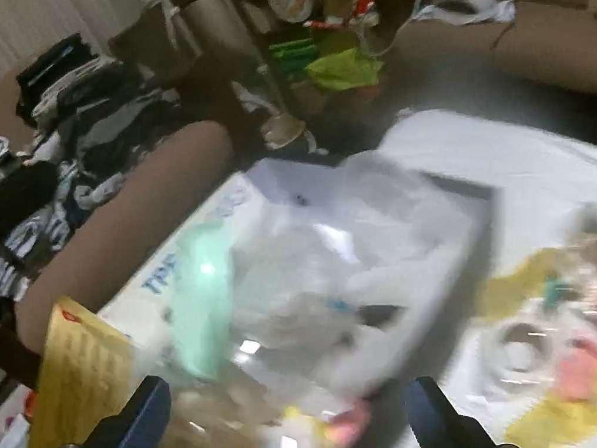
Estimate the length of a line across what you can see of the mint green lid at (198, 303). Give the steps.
Real size ≈ 11.9 cm
Opposite edges: (198, 378), (200, 223)
Size in the image = √((200 - 198)² + (378 - 223)²) = 155 px
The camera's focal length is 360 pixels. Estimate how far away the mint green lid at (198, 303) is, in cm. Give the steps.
Depth = focal length × real size / size in the image = 360 × 11.9 / 155 = 27.6 cm
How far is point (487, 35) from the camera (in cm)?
68.1
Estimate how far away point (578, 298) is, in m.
0.25
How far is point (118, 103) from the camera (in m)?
0.81
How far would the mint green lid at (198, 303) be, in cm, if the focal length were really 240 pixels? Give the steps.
Depth = focal length × real size / size in the image = 240 × 11.9 / 155 = 18.4 cm
